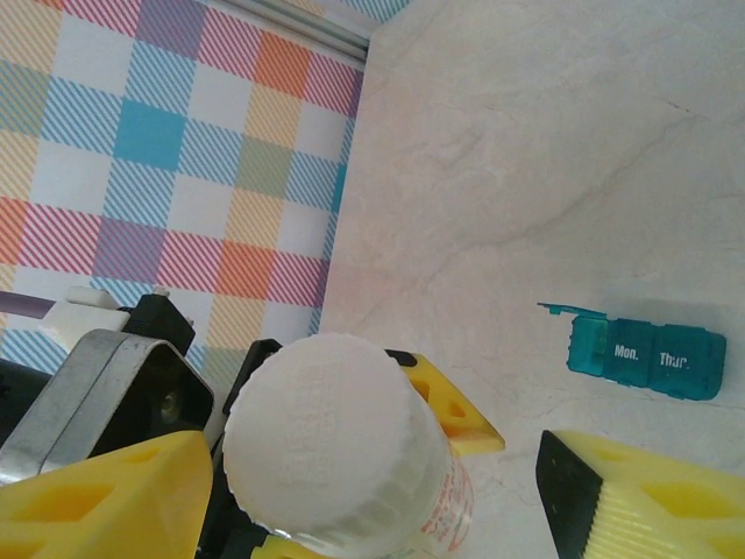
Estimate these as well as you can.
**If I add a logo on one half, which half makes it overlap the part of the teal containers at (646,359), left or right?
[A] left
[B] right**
[B]

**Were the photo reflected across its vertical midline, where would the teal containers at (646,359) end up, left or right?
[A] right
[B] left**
[B]

